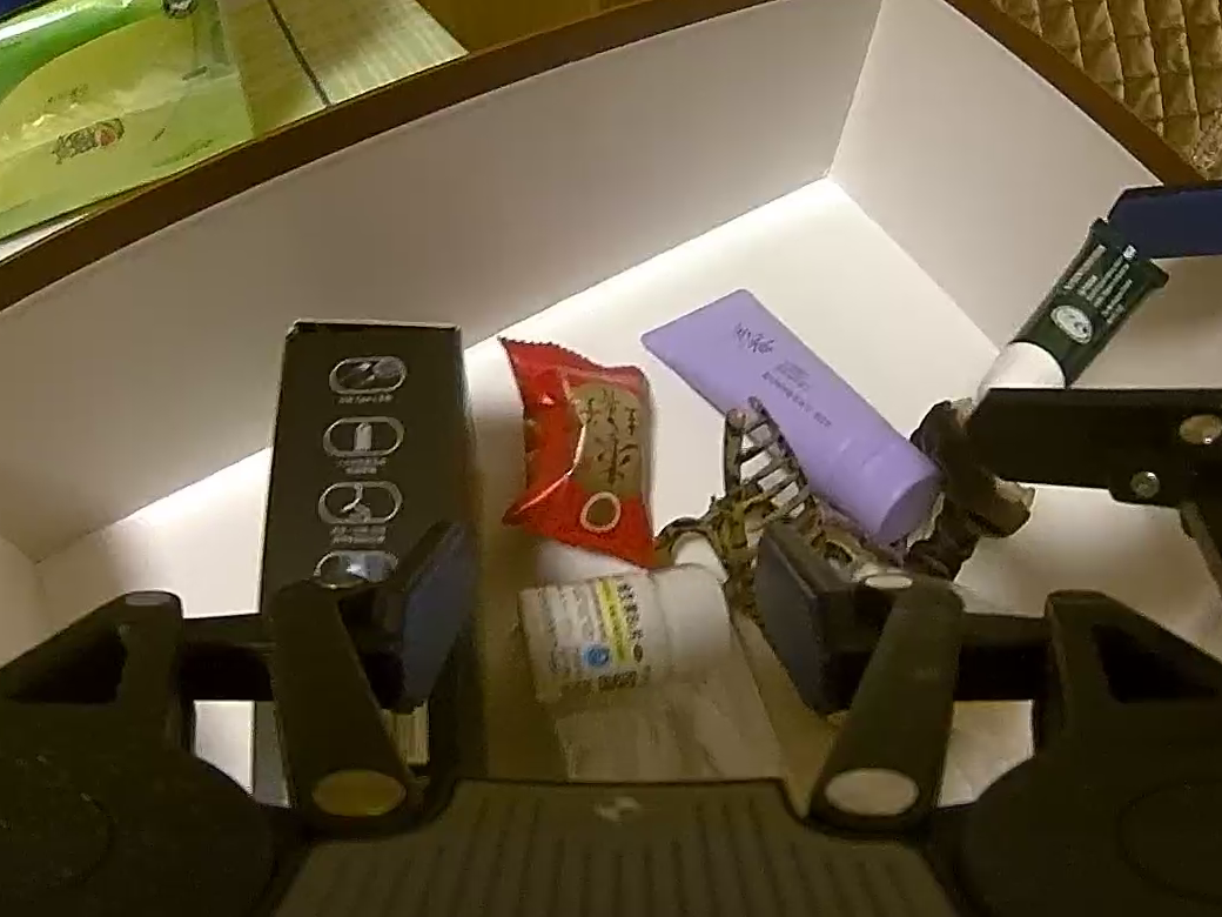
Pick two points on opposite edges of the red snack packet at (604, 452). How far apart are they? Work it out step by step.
Real size: about 3.9 cm
Edge pixels: (524, 454), (652, 452)
Size in pixels = sqrt((652 - 524)^2 + (454 - 452)^2) = 128 px
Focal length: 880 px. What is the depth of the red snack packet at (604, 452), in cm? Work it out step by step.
Depth = focal length * real size / size in pixels = 880 * 3.9 / 128 = 26.8 cm
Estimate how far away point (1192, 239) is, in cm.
18.4
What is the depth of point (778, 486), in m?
0.209
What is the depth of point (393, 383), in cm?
19.7
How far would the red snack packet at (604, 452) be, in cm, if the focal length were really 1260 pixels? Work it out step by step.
Depth = focal length * real size / size in pixels = 1260 * 3.9 / 128 = 38.4 cm
